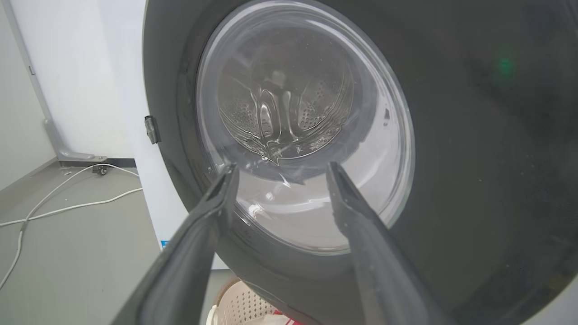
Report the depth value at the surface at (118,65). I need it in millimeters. I'd estimate 350 millimeters.
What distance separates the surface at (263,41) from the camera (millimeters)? It's 382 millimeters away.
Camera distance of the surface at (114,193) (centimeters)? It's about 91.1 centimeters away.
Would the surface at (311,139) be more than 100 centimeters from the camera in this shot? No
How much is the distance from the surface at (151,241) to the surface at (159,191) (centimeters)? ~35.9 centimeters
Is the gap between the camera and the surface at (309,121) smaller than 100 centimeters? Yes
